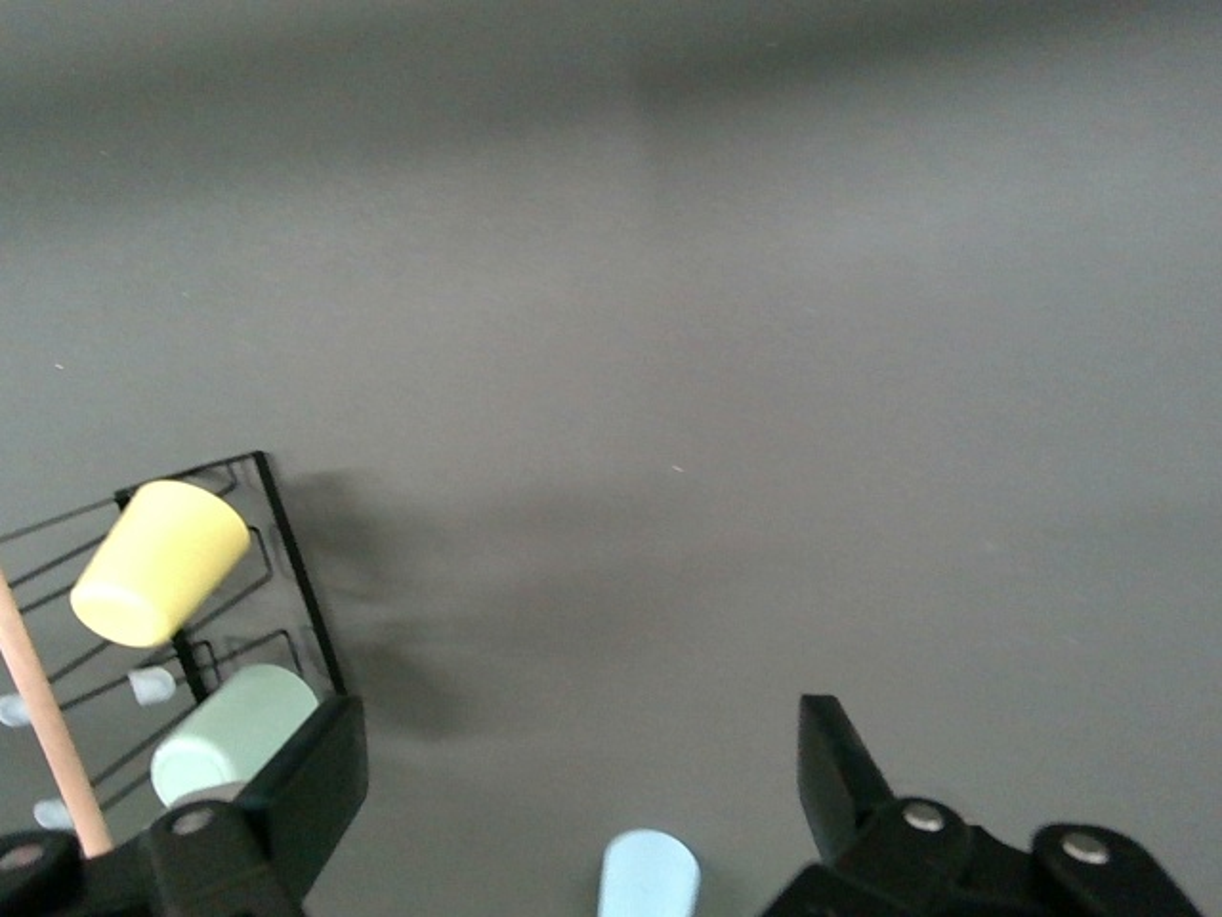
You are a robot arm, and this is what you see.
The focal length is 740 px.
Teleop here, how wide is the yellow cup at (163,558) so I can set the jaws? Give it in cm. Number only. 6.9
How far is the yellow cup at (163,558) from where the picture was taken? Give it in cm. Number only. 44.7
